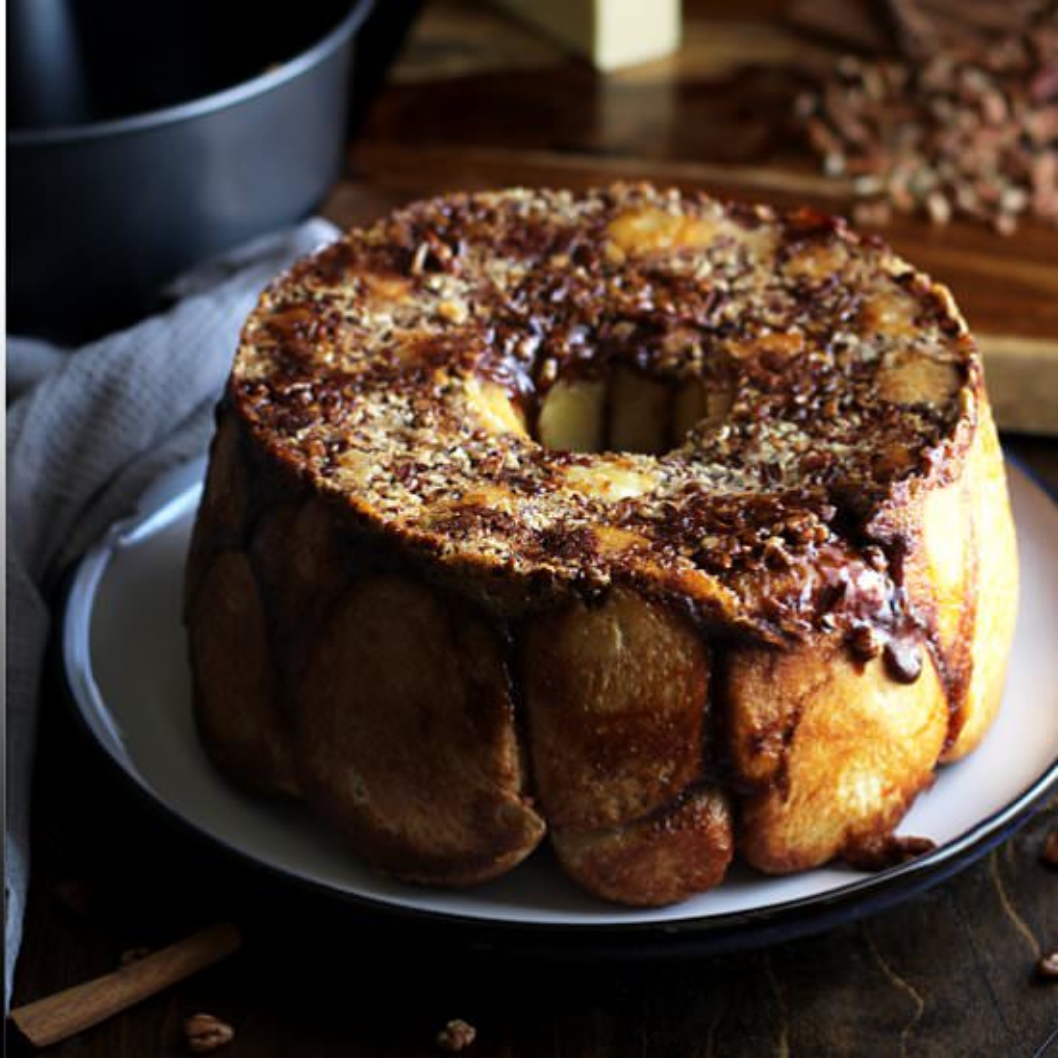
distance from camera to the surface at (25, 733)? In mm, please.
approx. 912 mm
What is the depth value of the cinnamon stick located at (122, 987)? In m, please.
approx. 0.831 m
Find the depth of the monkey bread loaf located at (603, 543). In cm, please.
approx. 79.9 cm
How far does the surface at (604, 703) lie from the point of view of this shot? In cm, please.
approx. 79.4 cm
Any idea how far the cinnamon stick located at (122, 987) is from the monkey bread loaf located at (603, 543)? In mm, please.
approx. 183 mm
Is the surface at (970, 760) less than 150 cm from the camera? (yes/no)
yes
